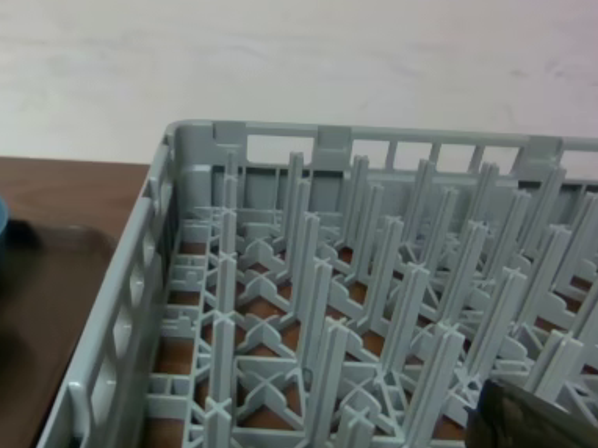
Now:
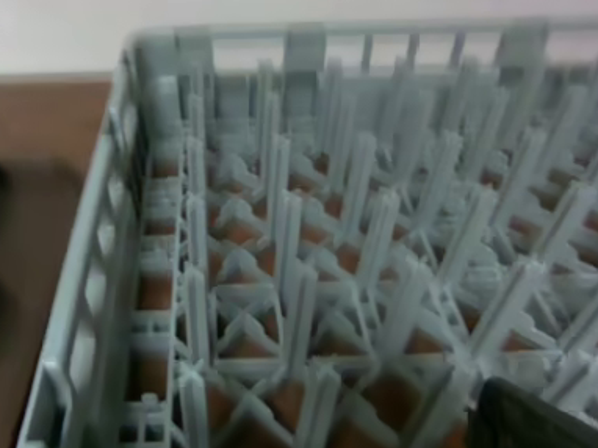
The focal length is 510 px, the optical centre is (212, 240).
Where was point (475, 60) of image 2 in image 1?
[495, 165]
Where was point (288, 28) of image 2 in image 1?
[318, 129]
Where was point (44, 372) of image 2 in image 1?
[67, 391]
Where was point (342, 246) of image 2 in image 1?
[366, 332]
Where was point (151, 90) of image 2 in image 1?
[185, 175]
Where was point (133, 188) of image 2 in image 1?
[163, 255]
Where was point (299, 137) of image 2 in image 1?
[324, 228]
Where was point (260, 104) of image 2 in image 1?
[290, 190]
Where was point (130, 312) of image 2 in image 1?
[148, 373]
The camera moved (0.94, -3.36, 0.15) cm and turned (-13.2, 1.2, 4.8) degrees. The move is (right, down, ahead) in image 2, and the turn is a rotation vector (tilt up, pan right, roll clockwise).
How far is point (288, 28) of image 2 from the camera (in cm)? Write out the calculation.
Same point in image 1: (318, 129)
Lens distortion: small
With the camera's turn undone = (318, 129) rotated by (13.2, -1.2, -4.8) degrees = (300, -11)
Parallax in y = -11 - 28 = -39 px
Pixels from centre = -11 - 240 = -251 px
Depth = (focal length × move down - pixels from centre × move ahead) / parallax = (510 × (-3.36) - (-251) × 0.15) / (-39) = (-1713.6 - (-37.65)) / (-39) = -1675.95 / (-39) = 43.0 cm
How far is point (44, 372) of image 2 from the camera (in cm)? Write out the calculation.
Same point in image 1: (67, 391)
Lens distortion: small
With the camera's turn undone = (67, 391) rotated by (13.2, -1.2, -4.8) degrees = (70, 281)
Parallax in y = 281 - 372 = -91 px
Pixels from centre = 281 - 240 = 41 px
Depth = (focal length × move down - pixels from centre × move ahead) / parallax = (510 × (-3.36) - 41 × 0.15) / (-91) = (-1713.6 - 6.15) / (-91) = -1719.75 / (-91) = 18.9 cm
